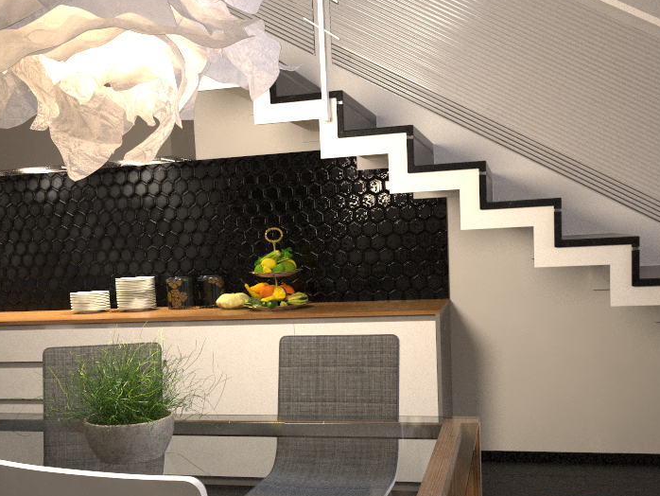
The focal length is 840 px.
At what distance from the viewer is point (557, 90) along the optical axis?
3451mm

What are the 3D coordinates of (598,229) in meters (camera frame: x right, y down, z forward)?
(1.35, -0.09, 4.34)

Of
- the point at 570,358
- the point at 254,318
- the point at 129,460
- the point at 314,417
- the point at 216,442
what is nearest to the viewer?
the point at 129,460

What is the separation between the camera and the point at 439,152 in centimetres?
450

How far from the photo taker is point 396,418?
96.7 inches

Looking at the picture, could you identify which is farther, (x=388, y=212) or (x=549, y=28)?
(x=388, y=212)

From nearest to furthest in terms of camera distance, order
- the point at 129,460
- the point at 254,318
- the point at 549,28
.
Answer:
the point at 129,460 → the point at 549,28 → the point at 254,318

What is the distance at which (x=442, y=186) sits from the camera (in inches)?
142

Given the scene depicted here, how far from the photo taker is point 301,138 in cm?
465

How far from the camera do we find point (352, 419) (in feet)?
8.09

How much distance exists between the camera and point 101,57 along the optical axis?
1982 millimetres

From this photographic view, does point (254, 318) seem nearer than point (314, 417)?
No

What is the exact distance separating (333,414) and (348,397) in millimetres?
79

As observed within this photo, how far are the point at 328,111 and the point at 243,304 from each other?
126cm

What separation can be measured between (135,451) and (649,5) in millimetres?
3428

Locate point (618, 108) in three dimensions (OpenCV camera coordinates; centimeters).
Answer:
(112, -53, 340)

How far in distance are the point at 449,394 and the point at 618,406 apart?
0.86m

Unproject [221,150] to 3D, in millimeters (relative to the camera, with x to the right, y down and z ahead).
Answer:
(-609, -545, 4750)

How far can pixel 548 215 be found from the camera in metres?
3.52

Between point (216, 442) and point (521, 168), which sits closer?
point (216, 442)

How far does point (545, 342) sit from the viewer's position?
4.41 metres

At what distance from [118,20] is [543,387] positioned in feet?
10.8

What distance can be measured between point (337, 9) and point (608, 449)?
258cm
